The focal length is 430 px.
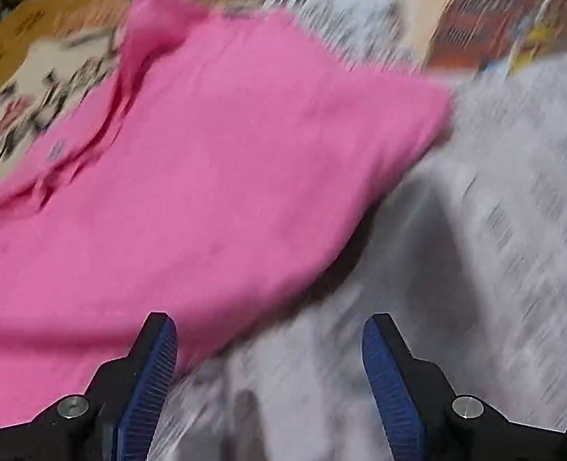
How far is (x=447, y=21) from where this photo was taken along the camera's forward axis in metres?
0.249

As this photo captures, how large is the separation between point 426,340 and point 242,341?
0.079 m

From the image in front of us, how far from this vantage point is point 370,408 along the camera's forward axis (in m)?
0.160

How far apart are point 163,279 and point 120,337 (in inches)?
1.24

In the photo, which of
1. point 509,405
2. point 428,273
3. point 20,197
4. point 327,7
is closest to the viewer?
point 509,405

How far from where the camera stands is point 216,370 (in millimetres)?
179

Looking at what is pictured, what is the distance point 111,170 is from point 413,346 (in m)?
0.186

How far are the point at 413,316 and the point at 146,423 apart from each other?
12.0cm

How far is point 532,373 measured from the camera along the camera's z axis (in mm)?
139

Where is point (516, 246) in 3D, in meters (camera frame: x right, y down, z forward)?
(0.097, 0.007, 0.159)

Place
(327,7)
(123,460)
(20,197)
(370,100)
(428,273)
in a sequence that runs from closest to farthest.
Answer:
(123,460) < (428,273) < (370,100) < (20,197) < (327,7)

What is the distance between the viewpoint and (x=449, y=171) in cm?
18.8

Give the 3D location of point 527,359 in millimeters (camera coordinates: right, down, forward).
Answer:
(95, 50, 142)

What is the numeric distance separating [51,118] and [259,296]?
27.2 centimetres

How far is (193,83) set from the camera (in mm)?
248

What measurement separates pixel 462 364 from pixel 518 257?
1.93 inches

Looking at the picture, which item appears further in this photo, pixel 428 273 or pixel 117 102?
pixel 117 102

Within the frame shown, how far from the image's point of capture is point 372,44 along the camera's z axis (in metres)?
0.264

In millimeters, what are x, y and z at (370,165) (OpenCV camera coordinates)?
(38, -28, 183)

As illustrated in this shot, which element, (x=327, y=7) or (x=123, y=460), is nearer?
(x=123, y=460)

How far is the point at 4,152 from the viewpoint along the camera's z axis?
0.315 m

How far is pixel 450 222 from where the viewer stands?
17.6 centimetres

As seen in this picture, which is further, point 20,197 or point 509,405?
point 20,197
